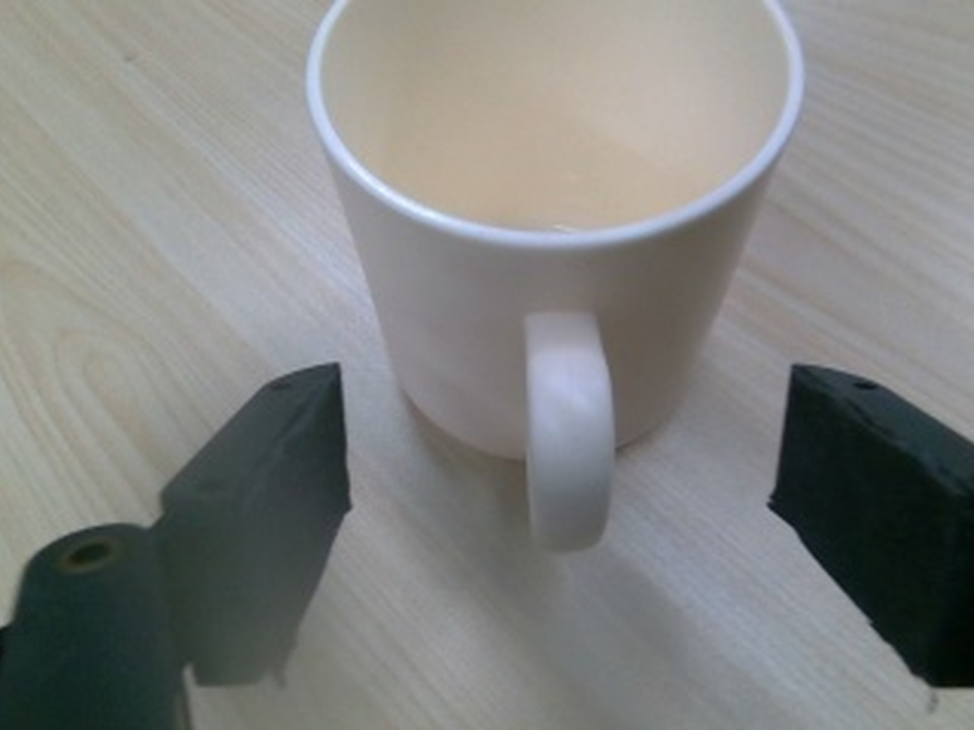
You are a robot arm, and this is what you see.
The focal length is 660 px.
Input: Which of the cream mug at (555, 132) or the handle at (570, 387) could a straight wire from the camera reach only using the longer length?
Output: the cream mug
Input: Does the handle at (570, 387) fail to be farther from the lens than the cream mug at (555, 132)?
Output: yes
